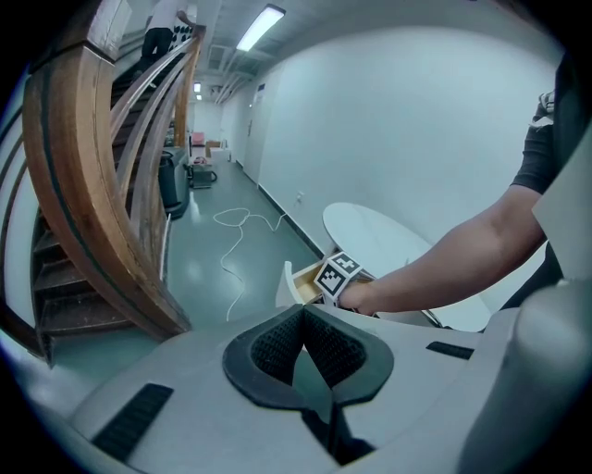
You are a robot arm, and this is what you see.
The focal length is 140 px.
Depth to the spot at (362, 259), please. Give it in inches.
14.5 in
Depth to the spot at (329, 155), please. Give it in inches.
43.1 in
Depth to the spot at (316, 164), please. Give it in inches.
48.4 in
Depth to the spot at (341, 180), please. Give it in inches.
41.5 in
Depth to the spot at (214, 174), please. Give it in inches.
90.9 in
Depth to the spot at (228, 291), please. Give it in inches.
36.1 in
